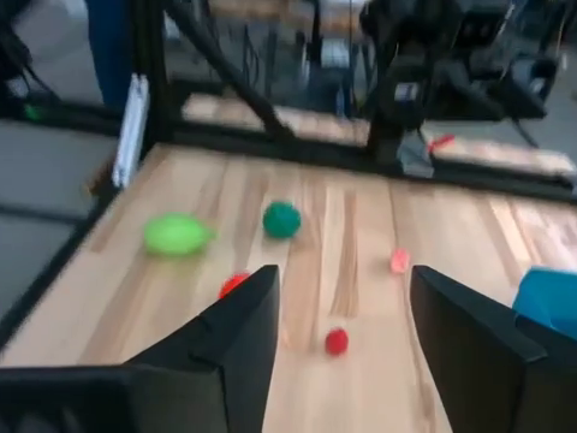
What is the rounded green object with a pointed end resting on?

It is resting on the wooden tabletop.

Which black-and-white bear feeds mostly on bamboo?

The giant panda

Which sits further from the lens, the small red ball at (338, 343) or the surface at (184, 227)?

the surface at (184, 227)

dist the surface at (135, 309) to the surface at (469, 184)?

roughly 0.520 meters

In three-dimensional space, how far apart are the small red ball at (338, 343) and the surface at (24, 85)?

roughly 0.624 meters

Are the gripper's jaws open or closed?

Open

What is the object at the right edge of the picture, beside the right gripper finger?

A blue container

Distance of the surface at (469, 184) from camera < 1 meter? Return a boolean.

true

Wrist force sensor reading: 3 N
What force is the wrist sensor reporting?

The wrist sensor is reporting a force of 3 N.

